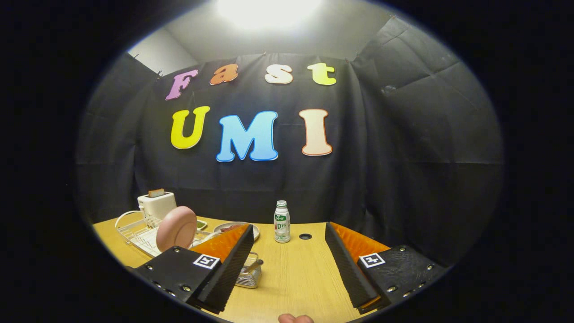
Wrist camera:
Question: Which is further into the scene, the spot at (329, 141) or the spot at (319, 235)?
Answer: the spot at (329, 141)

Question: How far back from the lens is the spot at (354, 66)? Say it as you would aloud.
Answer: seventy-seven centimetres

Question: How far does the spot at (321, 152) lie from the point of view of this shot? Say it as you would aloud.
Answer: seventy-seven centimetres

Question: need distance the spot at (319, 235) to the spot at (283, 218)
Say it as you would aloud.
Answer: twenty-one centimetres

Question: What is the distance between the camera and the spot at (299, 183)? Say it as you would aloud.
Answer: seventy-five centimetres

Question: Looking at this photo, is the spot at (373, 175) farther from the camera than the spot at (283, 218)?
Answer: yes

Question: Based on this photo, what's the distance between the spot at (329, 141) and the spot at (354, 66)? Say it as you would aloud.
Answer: seventy-six centimetres

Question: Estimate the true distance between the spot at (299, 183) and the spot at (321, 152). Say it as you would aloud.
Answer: twenty-two centimetres

